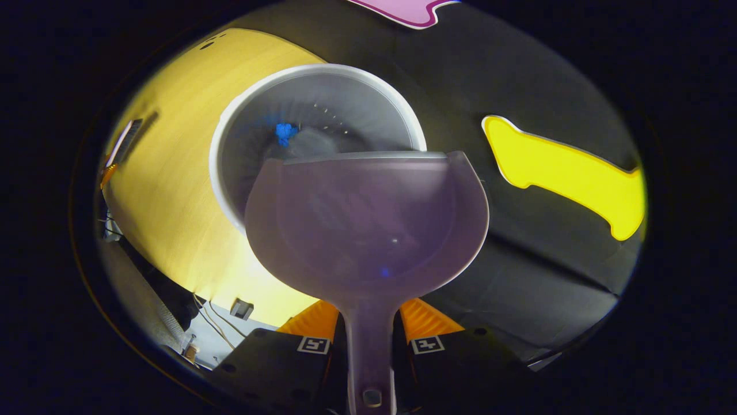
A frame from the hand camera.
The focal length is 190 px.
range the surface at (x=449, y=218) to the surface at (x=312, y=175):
14.0 cm
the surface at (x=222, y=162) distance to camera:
11.9 cm
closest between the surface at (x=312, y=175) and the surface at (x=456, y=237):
the surface at (x=456, y=237)
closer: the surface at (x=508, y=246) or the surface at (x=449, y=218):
the surface at (x=449, y=218)
